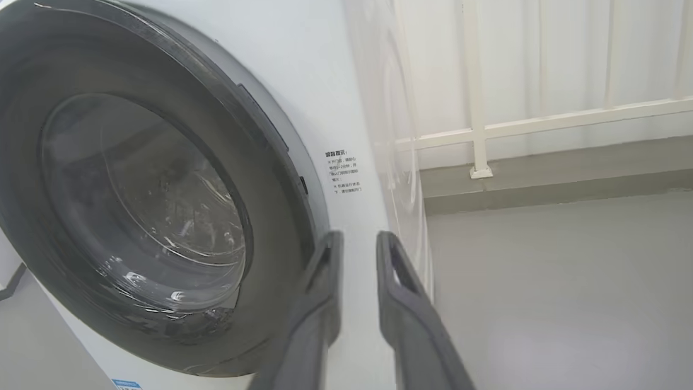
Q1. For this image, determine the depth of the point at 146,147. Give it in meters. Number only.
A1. 0.438

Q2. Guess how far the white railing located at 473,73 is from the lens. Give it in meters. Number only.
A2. 1.019

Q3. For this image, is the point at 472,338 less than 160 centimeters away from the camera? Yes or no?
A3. Yes

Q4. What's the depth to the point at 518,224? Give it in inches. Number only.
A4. 39.9

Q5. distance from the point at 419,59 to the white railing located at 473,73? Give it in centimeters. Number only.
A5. 17.0

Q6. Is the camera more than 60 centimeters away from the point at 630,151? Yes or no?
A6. Yes

